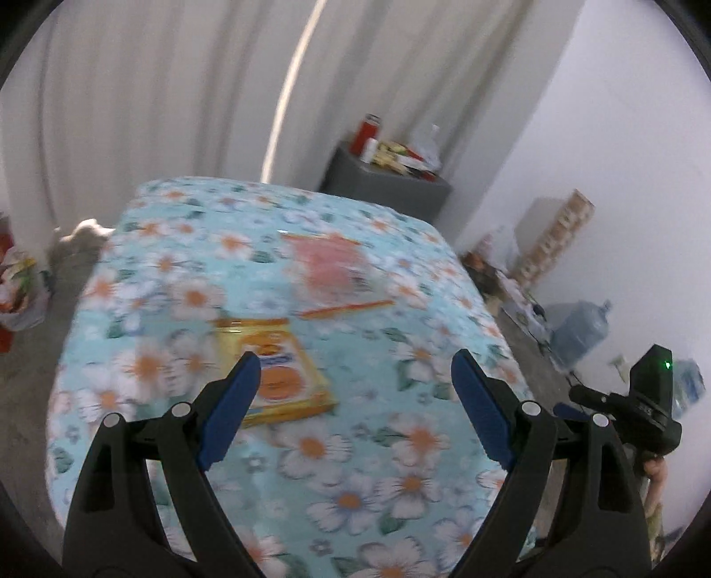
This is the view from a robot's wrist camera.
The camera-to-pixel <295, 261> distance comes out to 0.35 m.
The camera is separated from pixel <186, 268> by 0.27 m.
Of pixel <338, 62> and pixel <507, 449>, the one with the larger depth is pixel <338, 62>.
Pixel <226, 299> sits 0.27 m from the camera.
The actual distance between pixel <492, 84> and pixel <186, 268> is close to 1.60 m.
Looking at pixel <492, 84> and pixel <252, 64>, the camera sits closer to pixel <252, 64>.
